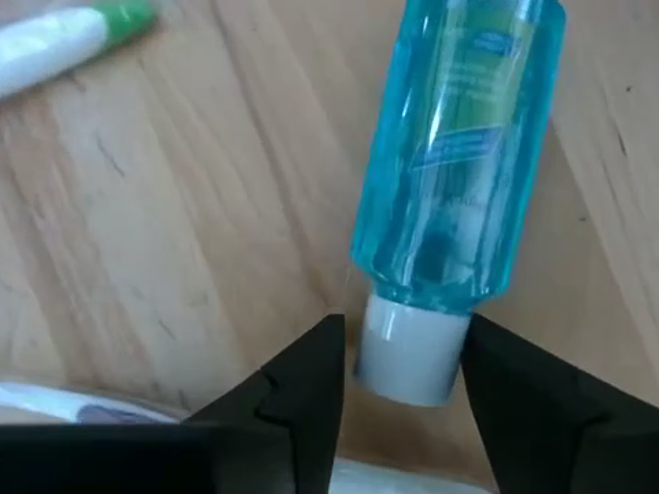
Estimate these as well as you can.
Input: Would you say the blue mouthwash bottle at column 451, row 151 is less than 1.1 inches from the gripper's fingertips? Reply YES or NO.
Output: NO
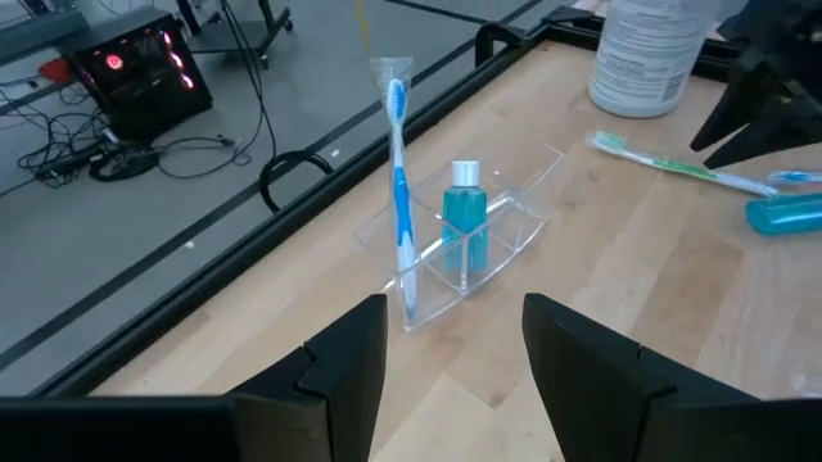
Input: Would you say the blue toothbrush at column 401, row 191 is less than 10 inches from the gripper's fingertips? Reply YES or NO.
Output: YES
